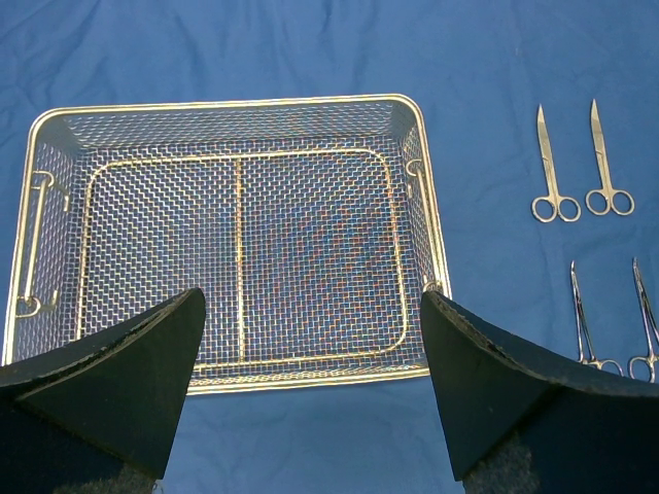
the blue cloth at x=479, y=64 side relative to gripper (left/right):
right
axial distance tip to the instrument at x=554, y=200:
23.0 centimeters
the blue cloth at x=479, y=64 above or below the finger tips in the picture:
above
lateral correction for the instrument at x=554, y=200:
23.9 centimeters right
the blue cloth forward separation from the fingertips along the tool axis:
37.7 centimeters
